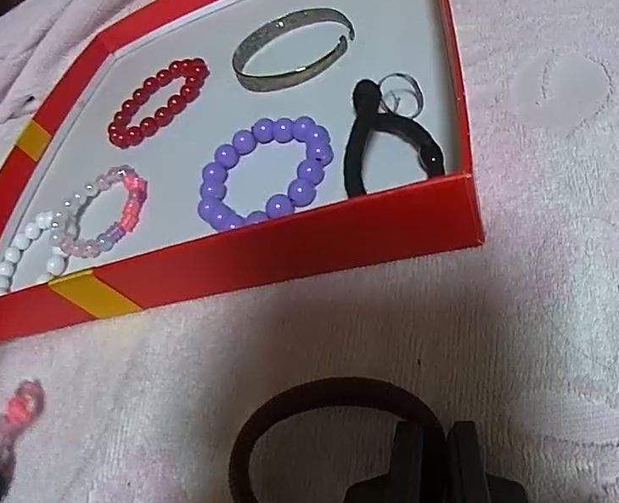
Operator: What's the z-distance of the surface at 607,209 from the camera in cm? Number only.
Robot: 14.1
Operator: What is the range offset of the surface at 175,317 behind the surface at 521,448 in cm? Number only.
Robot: 7.1
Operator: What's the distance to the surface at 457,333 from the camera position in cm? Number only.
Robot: 13.5
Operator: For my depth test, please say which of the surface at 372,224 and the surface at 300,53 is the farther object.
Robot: surface at 300,53
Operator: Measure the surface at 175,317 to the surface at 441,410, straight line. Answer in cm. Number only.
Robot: 10.0
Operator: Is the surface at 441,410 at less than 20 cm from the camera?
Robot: yep
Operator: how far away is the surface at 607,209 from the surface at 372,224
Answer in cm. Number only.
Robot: 7.4
